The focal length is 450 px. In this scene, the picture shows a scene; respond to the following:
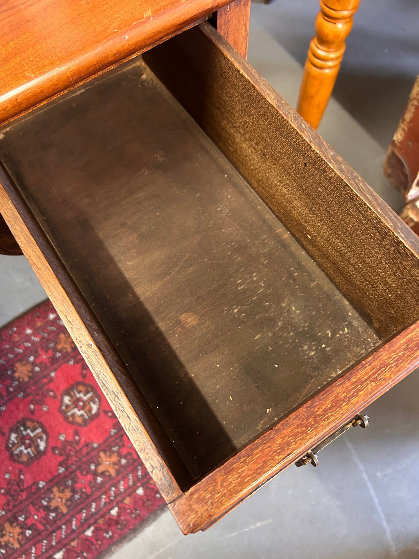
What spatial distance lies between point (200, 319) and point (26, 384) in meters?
0.59

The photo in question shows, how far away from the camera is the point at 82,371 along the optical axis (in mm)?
1085

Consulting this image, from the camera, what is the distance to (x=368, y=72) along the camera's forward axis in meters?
1.37

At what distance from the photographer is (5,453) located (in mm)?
1020

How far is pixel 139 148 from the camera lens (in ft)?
2.71

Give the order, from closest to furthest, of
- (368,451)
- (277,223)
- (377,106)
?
(277,223), (368,451), (377,106)

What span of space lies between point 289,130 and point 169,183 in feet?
0.86

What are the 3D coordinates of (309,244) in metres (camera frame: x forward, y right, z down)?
(0.72, 0.16, -0.06)

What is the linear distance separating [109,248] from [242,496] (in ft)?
1.49

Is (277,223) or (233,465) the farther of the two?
(277,223)

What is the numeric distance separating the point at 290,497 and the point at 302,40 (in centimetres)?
133

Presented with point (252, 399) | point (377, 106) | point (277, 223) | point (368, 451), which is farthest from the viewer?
point (377, 106)

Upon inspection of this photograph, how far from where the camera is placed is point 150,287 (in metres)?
0.72

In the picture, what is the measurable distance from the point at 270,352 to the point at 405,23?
1.34 meters

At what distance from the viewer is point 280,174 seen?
2.29 feet

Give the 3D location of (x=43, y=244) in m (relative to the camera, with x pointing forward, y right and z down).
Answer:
(0.62, -0.23, -0.05)

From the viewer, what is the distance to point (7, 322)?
3.69 feet

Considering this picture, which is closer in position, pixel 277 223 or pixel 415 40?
pixel 277 223

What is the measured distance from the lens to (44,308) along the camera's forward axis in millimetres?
1137

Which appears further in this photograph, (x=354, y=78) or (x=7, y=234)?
(x=354, y=78)

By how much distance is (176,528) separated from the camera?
0.94 m

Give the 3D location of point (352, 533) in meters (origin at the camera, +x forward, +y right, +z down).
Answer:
(0.92, 0.29, 0.52)

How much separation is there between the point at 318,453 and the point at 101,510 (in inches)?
19.3
